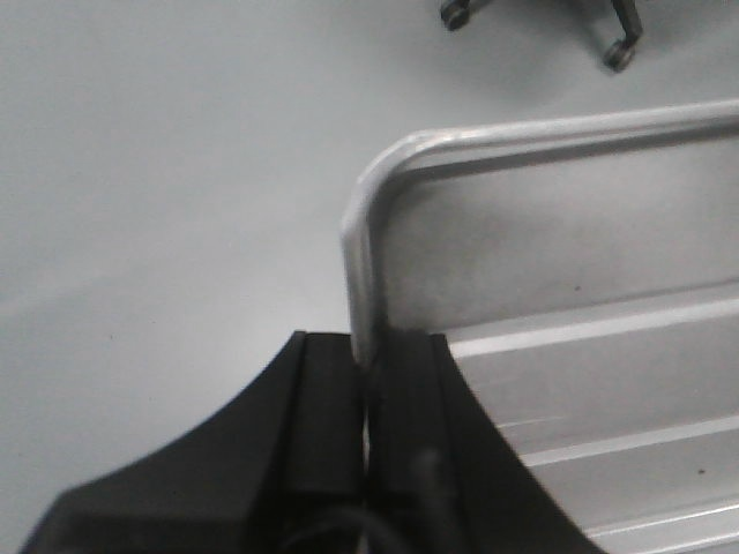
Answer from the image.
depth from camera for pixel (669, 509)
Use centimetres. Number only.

22.4

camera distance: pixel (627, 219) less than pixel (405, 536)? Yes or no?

No

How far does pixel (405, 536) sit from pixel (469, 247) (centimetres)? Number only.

8.7

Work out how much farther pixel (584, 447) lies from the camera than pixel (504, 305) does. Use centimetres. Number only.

2.9

